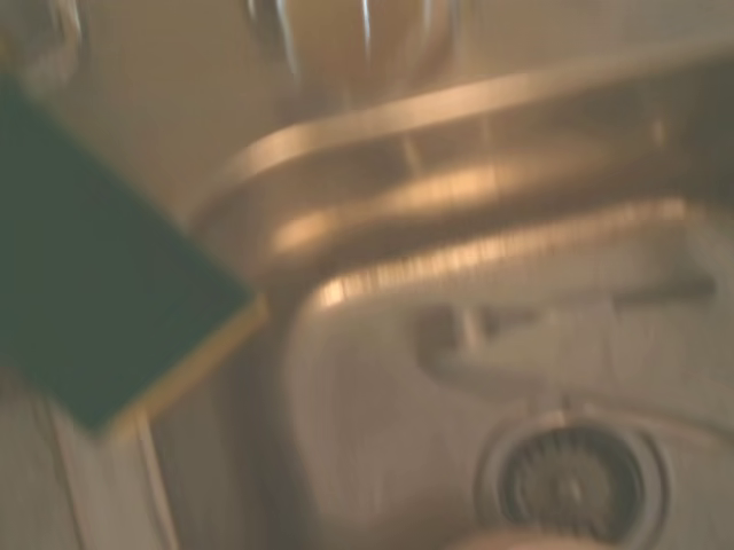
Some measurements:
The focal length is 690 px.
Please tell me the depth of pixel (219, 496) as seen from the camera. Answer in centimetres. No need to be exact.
43
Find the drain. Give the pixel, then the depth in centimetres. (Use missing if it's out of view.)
(569, 481), 45 centimeters
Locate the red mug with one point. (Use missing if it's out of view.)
missing
